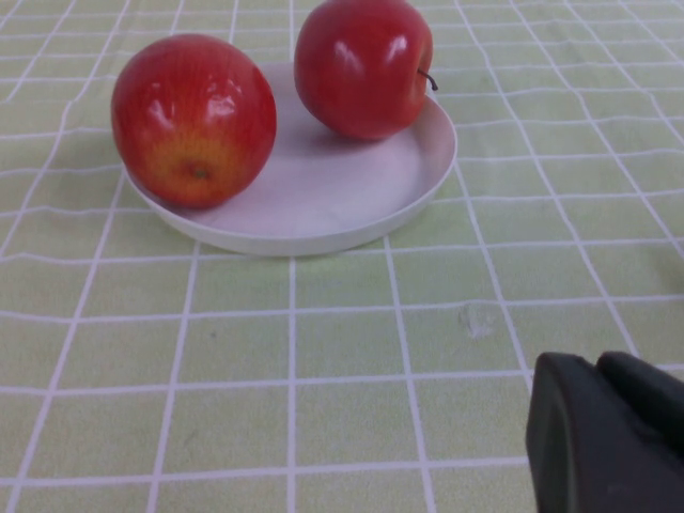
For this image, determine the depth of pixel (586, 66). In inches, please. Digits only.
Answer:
18.9
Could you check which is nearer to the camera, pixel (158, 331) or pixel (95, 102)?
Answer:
pixel (158, 331)
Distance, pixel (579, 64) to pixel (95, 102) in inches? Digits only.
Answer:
13.7
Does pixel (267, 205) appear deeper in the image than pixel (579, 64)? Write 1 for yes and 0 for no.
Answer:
0
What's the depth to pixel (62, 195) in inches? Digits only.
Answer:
14.4
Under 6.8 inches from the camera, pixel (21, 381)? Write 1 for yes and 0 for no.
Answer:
0
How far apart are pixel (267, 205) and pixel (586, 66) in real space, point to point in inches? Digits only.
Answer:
11.0
